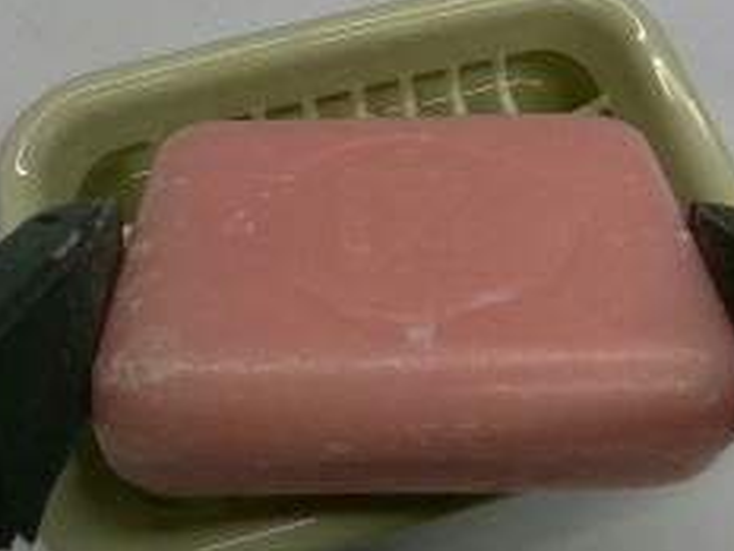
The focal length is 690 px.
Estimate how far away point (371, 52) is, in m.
0.127
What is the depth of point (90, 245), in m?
0.081
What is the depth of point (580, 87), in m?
0.136
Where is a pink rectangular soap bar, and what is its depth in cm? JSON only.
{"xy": [419, 311], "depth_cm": 7.3}
